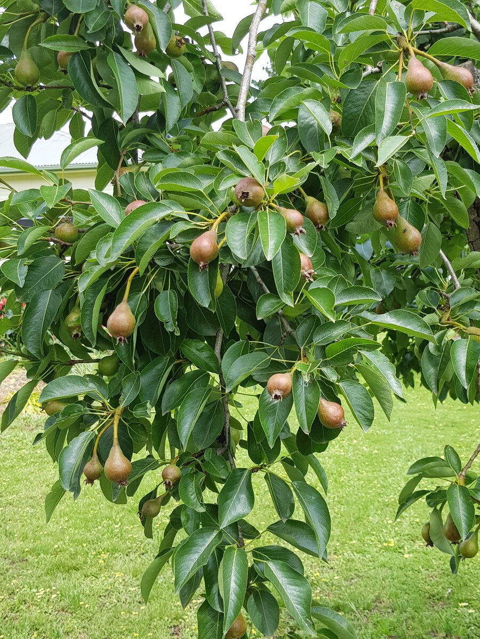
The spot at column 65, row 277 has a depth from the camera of 989 mm.
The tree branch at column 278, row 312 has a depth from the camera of 908 mm.
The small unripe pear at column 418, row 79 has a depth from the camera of 823 mm.
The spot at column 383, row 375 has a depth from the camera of 820 mm.
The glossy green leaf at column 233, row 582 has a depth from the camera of 825 mm.
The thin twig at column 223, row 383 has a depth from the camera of 952 mm.
